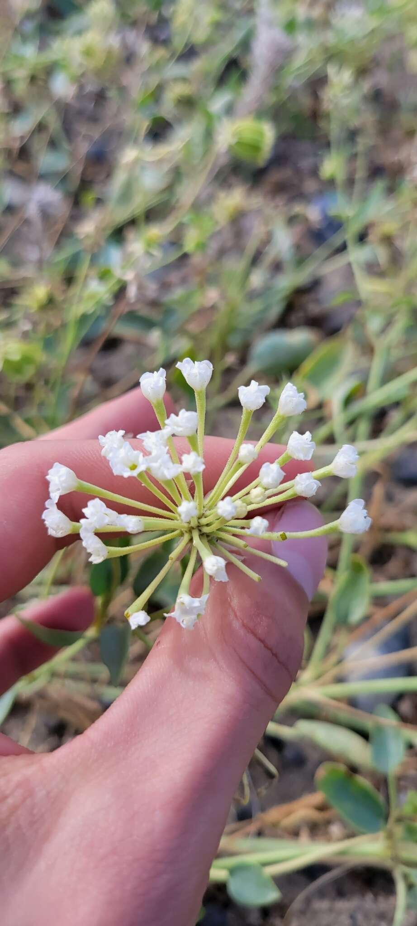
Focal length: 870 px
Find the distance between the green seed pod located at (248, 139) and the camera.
0.310 m
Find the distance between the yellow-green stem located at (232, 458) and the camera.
0.174 m
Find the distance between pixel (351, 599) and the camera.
0.272 m
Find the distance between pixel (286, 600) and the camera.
0.194 m
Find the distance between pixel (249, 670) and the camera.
0.184 m
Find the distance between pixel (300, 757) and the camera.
0.316 m
